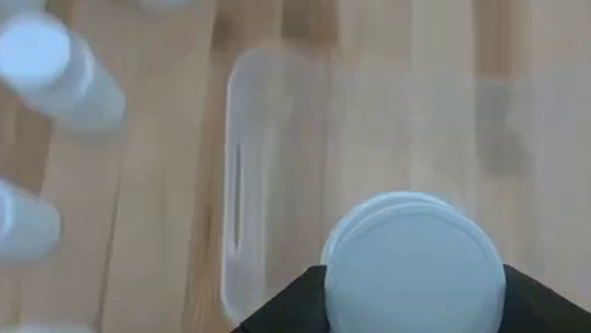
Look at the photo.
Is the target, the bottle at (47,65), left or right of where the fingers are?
For the bottle at (47,65), it's left.

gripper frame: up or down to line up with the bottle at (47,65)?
Move up.

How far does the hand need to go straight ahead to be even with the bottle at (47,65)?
Roughly 0.139 metres.

